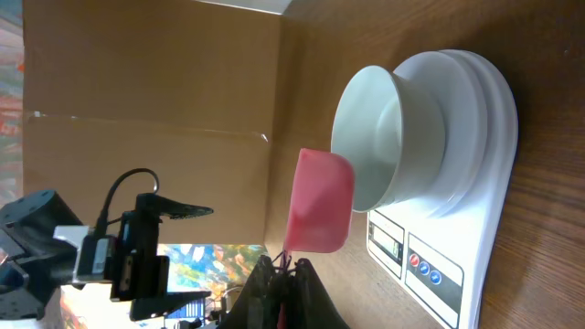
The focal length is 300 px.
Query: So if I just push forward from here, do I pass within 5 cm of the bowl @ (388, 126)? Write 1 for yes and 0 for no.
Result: 0
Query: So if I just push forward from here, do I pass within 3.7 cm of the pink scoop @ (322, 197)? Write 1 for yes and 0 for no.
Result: 1
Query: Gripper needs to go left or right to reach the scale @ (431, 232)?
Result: right
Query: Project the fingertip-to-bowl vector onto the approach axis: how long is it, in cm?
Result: 20.0 cm
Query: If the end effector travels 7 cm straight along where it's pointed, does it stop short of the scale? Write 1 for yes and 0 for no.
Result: 1
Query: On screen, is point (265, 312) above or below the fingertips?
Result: below
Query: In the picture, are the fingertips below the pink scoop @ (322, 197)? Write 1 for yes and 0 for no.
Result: 1
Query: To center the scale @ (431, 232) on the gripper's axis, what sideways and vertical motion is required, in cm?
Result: right 11.8 cm / down 8.4 cm
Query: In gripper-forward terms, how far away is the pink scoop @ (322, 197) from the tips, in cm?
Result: 1.8 cm
